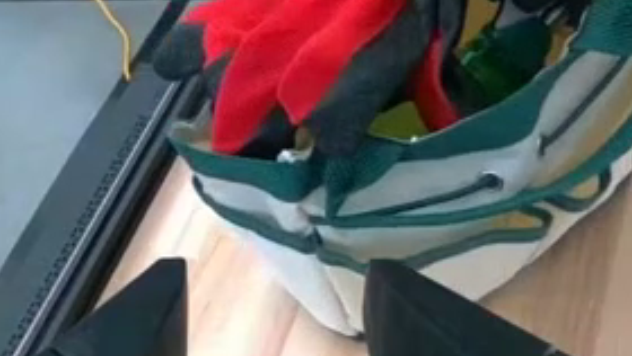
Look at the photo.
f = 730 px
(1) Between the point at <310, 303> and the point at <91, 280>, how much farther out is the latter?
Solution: Around 0.098 metres.
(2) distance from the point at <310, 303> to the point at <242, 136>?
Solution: Around 0.110 metres.
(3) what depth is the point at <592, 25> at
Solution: Around 0.254 metres.
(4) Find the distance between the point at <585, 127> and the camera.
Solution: Around 0.270 metres.
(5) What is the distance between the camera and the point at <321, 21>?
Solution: Around 0.257 metres.
